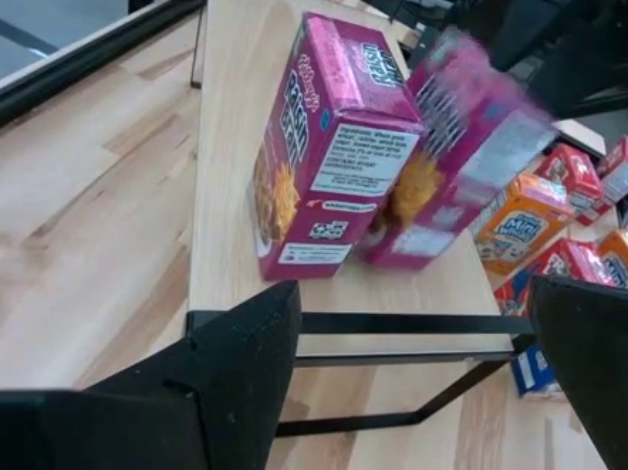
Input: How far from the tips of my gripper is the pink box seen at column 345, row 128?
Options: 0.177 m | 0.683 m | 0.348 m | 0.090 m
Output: 0.090 m
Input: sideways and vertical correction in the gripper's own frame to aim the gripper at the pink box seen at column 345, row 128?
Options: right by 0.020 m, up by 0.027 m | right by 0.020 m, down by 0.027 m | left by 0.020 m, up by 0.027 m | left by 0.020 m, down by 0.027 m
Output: left by 0.020 m, up by 0.027 m
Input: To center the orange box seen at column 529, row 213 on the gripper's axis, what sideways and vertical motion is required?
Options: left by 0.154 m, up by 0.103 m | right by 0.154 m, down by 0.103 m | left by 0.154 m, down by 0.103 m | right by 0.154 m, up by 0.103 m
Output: right by 0.154 m, down by 0.103 m
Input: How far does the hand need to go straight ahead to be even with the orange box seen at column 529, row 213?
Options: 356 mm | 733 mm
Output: 356 mm
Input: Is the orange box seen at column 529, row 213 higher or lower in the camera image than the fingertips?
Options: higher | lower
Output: higher
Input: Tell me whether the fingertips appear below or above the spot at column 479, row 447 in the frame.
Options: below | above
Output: above
